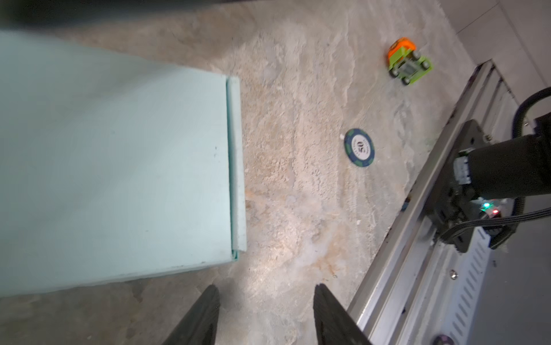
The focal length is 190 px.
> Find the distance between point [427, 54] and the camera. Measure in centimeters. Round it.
~31 centimeters
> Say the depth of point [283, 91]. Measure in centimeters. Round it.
~19 centimeters
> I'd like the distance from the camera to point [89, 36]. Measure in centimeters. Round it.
~13 centimeters
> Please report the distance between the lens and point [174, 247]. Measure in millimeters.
~94 millimeters
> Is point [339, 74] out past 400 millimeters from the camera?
no
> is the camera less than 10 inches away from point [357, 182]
yes
